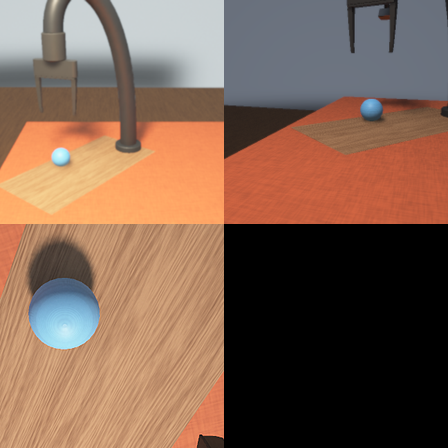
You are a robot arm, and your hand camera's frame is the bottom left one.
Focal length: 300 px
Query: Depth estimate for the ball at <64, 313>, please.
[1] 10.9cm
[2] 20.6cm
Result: 2
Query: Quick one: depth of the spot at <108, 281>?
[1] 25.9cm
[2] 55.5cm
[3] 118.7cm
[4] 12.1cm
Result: 1
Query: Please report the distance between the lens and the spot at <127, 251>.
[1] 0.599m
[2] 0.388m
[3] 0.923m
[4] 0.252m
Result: 4
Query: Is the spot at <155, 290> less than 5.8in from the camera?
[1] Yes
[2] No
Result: 2
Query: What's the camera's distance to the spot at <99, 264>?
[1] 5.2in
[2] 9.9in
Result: 2
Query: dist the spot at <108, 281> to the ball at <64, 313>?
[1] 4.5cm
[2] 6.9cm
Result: 2
